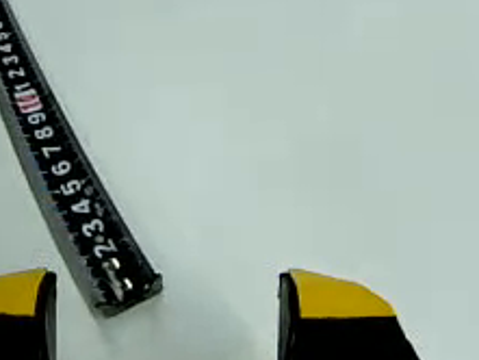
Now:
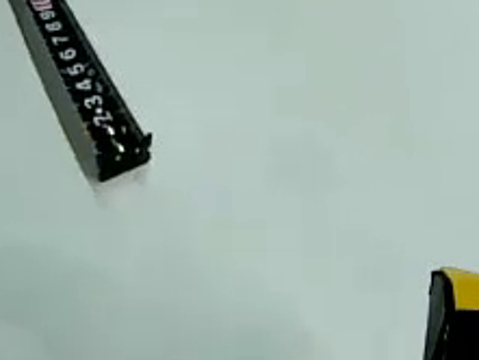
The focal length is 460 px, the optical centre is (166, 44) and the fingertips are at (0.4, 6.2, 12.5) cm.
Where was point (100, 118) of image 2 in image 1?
[102, 247]
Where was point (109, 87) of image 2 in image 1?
[110, 211]
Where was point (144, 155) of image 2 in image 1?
[154, 289]
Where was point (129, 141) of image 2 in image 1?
[137, 276]
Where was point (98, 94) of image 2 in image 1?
[98, 218]
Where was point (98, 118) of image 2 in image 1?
[99, 248]
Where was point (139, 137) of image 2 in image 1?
[148, 273]
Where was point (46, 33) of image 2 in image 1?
[35, 142]
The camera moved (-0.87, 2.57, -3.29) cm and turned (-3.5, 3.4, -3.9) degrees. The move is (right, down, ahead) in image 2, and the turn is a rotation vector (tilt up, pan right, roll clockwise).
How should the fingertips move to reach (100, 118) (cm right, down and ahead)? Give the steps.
Match in image 1: (102, 247)
Lens distortion: too large to triangulate
Depth ~ 19.4 cm
Right of the camera = (x - centre x) * depth / focal length = (100 - 166) * 19.4 / 460 = -2.8 cm
Down from the camera = (y - centre y) * depth / focal length = (118 - 44) * 19.4 / 460 = 3.1 cm
From the fingertips = (right, down, depth) - fingertips = (-2.8, 3.1, 19.4) - (0.4, 6.2, 12.5) = (-3.2, -3.1, 6.9) cm
Is that point where the fingertips would close? no
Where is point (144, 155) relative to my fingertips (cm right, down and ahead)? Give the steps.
Match in image 1: (154, 289)
Lens distortion: too large to triangulate
Depth ~ 19.0 cm
Right of the camera = (x - centre x) * depth / focal length = (144 - 166) * 19.0 / 460 = -0.9 cm
Down from the camera = (y - centre y) * depth / focal length = (155 - 44) * 19.0 / 460 = 4.6 cm
From the fingertips = (right, down, depth) - fingertips = (-0.9, 4.6, 19.0) - (0.4, 6.2, 12.5) = (-1.3, -1.6, 6.5) cm
Is that point where the fingertips would close? no
